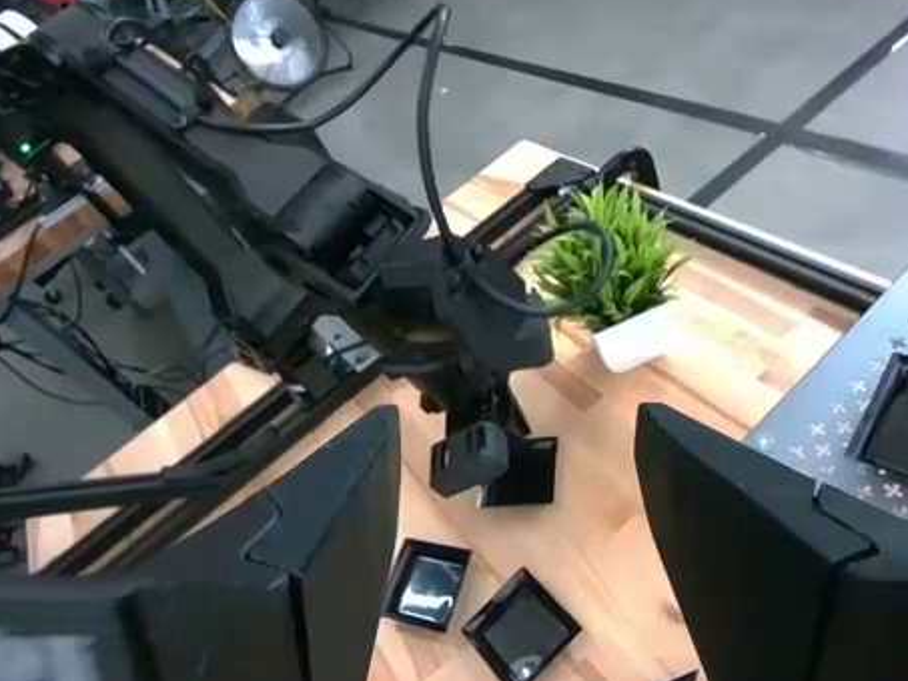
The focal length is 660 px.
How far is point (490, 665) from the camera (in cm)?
44.2
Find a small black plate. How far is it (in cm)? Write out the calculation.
Location: (427, 573)
Edges: (413, 623), (437, 542)
Size in pixels = √((437 − 413)² + (623 − 542)²) = 84 px
Real size ≈ 6.0 cm
Distance = focal length × real size ÷ size in pixels = 660 × 6.0 ÷ 84 = 47.1 cm
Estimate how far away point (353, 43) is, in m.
3.96
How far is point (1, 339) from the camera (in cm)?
147.4
